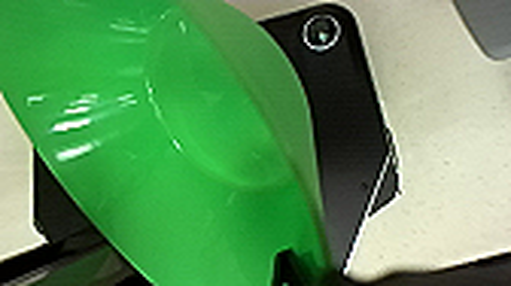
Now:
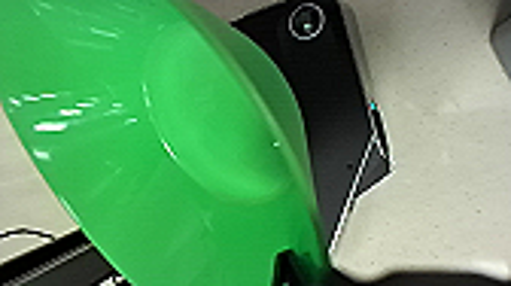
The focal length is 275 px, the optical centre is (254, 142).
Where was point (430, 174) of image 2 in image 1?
[422, 204]
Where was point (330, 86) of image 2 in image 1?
[344, 100]
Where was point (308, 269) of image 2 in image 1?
on the gripper
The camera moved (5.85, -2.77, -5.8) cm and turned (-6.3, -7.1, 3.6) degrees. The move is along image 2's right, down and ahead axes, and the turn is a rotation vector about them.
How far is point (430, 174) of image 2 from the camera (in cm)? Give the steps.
Same point in image 1: (422, 204)
Lens distortion: small
Without the rotation = (422, 204) rotated by (6.3, 7.1, -3.6) degrees = (472, 165)
Parallax in x = 472 − 430 = 42 px
Pixels from centre = 472 − 254 = 218 px
Depth = (focal length × move right − pixels from centre × move ahead) / parallax = (275 × 5.85 − 218 × (-5.8)) / 42 = (1608.75 − (-1264.4)) / 42 = 2873.15 / 42 = 68.4 cm
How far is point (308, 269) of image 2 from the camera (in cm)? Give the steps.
Same point in image 1: it moves with the camera, so can't triangulate
Estimated depth ≈ 10.2 cm
